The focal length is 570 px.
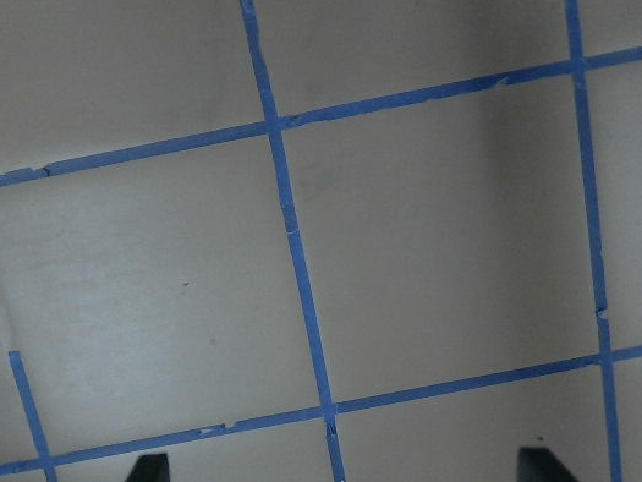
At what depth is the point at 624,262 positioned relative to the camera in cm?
47.5

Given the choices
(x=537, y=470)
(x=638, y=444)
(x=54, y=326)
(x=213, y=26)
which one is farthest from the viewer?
(x=638, y=444)

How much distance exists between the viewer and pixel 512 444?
49.6 cm

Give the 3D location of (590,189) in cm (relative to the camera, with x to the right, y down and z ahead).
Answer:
(21.4, -4.1, 46.3)

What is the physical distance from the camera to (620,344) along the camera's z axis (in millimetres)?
486

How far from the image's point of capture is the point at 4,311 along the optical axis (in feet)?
1.48

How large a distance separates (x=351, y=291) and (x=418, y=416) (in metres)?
0.12

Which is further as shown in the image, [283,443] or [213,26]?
[283,443]

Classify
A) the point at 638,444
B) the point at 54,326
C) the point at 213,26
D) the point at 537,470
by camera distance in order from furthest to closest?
the point at 638,444, the point at 54,326, the point at 213,26, the point at 537,470

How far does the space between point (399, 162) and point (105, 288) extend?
0.26 meters

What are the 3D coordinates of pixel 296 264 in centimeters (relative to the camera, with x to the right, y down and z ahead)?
(-2.0, 1.9, 46.0)

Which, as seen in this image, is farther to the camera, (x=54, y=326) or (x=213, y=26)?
(x=54, y=326)

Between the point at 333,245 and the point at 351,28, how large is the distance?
0.17 meters

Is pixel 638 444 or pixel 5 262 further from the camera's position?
pixel 638 444

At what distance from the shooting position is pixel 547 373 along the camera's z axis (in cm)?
48.7

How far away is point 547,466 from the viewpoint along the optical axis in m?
0.13

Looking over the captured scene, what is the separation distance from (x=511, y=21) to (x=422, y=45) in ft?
0.23

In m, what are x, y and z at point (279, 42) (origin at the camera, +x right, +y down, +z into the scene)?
(-0.031, -0.150, 0.432)

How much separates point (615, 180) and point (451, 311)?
0.17m

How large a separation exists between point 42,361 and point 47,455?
86 millimetres

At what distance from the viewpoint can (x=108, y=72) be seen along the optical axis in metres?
0.43

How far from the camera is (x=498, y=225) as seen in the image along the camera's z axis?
46.4cm

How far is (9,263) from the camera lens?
1.465ft
